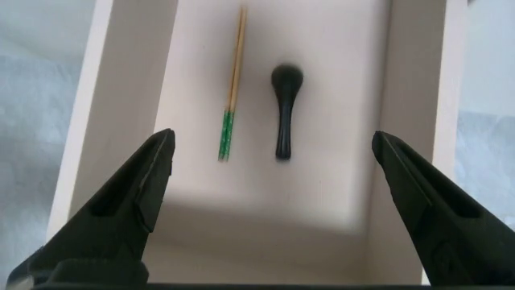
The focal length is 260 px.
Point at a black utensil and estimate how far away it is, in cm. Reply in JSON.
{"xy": [286, 73], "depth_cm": 39.2}
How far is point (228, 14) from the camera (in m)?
0.42
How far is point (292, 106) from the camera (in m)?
0.39
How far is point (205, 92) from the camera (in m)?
0.41
